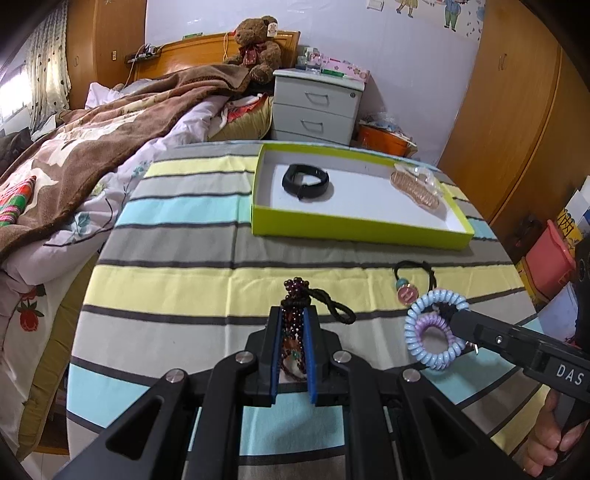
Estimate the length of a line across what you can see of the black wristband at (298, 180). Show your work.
Physical span ≈ 5.3 cm
Edges: (283, 176), (326, 188)
Apparent span = √((326 − 283)² + (188 − 176)²) = 45 px
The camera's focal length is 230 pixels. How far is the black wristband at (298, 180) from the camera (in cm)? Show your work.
Depth = focal length × physical span ÷ apparent span = 230 × 5.3 ÷ 45 = 27.1 cm
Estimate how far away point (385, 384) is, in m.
0.066
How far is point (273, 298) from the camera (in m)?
0.177
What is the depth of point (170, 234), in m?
0.206
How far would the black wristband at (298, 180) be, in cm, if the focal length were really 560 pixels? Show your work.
Depth = focal length × physical span ÷ apparent span = 560 × 5.3 ÷ 45 = 66.0 cm
